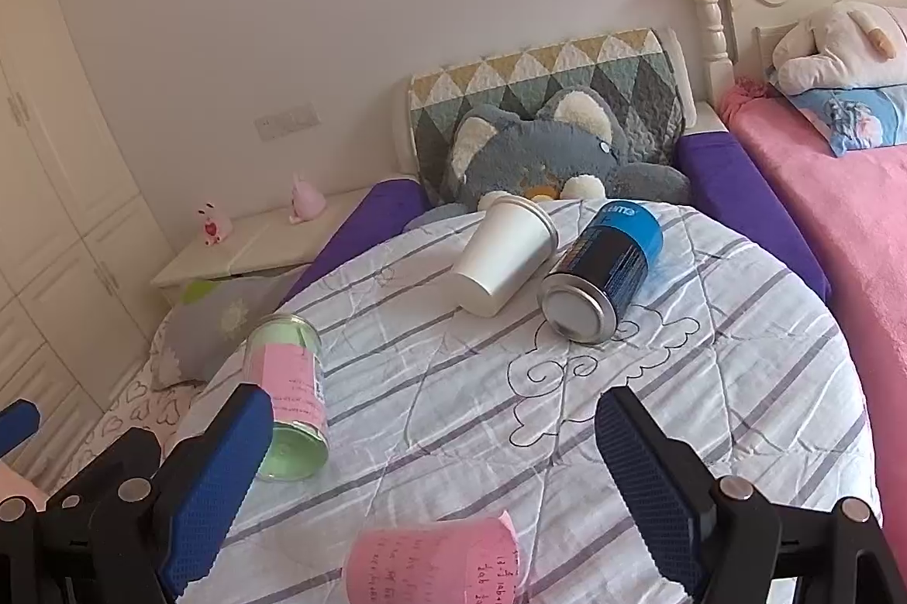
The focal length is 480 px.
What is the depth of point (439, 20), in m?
1.199
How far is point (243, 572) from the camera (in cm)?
25.1
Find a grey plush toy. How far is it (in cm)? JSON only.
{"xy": [563, 153], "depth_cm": 95.6}
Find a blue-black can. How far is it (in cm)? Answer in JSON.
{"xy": [588, 289], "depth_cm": 31.2}
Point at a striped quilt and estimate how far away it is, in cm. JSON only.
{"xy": [455, 415], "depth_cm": 32.7}
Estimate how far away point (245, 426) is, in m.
0.098
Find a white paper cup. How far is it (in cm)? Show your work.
Position in the image: (515, 237)
Opposite edges: (455, 301), (541, 208)
Size in the image = √((541 − 455)² + (301 − 208)²) = 127 px
Actual size ≈ 11.2 cm
Distance from the camera = focal length × actual size ÷ size in the image = 480 × 11.2 ÷ 127 = 42.3 cm
